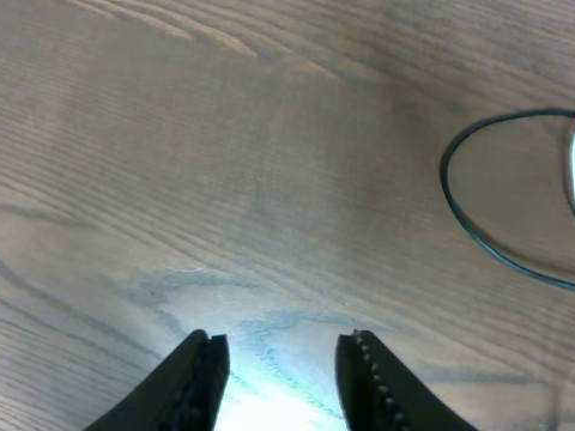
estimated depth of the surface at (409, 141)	31.8 cm.
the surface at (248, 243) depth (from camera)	31.3 cm.
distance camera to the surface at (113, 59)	34.6 cm.
